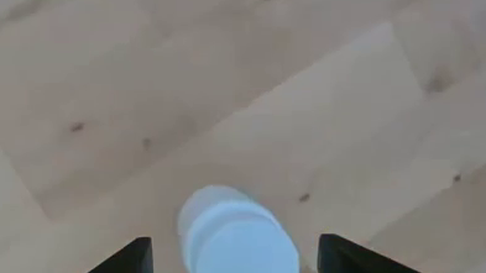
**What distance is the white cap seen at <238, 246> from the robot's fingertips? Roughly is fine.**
approx. 0.03 m

